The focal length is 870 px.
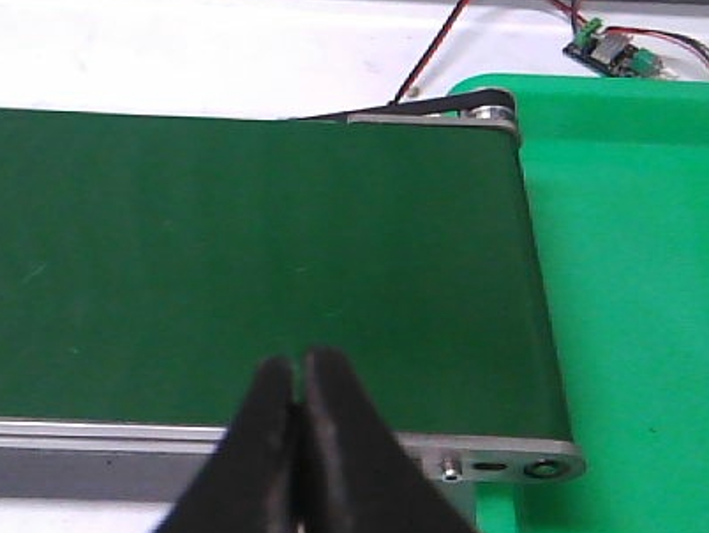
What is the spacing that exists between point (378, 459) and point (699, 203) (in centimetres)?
42.6

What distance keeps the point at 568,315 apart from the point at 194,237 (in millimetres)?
184

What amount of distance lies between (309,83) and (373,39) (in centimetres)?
5.7

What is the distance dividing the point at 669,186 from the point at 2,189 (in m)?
0.337

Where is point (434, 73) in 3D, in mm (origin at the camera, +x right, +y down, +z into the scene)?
(48, -115, 512)

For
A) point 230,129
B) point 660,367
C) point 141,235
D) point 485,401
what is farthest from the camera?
point 660,367

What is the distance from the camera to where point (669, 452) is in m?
0.385

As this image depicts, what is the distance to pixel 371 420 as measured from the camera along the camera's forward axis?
94 millimetres

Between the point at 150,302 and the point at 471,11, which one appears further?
the point at 471,11

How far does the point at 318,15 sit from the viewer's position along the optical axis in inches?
21.02

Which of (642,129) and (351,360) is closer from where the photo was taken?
(351,360)

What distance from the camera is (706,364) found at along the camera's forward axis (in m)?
0.413

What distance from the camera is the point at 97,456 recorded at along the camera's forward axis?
0.307m

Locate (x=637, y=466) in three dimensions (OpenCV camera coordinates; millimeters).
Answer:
(116, 82, 380)

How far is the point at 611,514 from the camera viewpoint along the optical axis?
0.368 m

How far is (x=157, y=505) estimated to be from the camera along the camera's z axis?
13.90 inches

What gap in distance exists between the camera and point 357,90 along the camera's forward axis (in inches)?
19.64

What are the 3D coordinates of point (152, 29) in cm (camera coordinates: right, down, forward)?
(-12.3, -14.4, 51.2)

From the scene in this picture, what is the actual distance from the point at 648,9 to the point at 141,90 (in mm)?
327

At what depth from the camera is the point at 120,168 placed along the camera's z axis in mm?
363

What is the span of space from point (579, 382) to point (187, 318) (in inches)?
7.13

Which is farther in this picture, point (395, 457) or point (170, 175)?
point (170, 175)

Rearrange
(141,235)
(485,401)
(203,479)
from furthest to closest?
(141,235)
(485,401)
(203,479)
